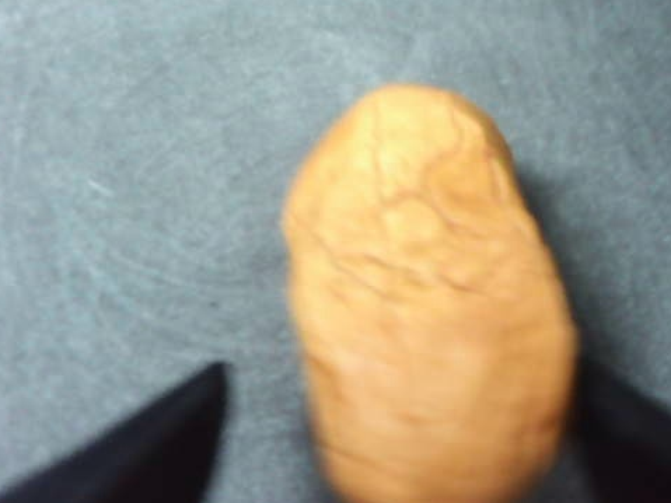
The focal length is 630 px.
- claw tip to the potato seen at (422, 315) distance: 1 inch
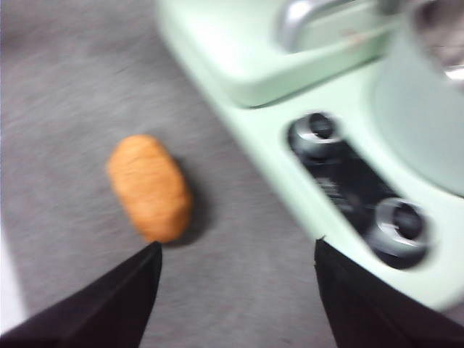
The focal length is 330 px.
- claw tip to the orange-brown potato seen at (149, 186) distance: 6 inches
